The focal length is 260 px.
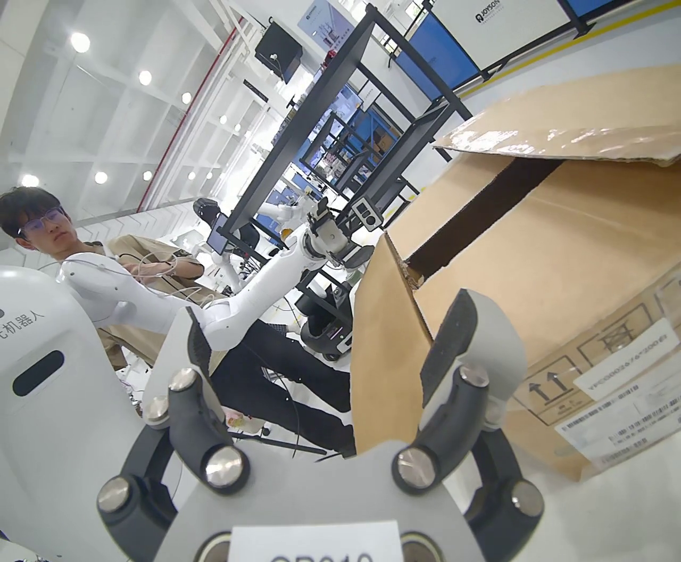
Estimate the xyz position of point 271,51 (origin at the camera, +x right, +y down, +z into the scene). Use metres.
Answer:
(-0.751, -2.948, 3.106)

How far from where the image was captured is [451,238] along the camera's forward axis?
282 mm

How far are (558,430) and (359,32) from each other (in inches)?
38.29

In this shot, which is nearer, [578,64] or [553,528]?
[553,528]

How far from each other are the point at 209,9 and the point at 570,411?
18.932 ft

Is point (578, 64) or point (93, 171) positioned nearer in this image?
point (578, 64)

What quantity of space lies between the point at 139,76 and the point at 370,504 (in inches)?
214.49

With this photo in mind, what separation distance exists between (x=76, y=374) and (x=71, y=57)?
4.674 meters

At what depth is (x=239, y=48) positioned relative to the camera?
13.142 ft

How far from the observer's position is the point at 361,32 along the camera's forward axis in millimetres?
688

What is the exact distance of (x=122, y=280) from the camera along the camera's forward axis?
510 millimetres

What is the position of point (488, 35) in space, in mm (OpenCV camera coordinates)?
(1625, -2546, 2375)

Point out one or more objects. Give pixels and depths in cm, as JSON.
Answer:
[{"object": "box", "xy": [558, 266], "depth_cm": 13.3}]

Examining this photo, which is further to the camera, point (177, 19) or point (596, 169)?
point (177, 19)

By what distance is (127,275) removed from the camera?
0.526 metres

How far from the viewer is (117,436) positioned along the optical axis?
0.333m

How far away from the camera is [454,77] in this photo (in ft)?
9.980

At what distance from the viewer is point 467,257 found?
0.198 metres
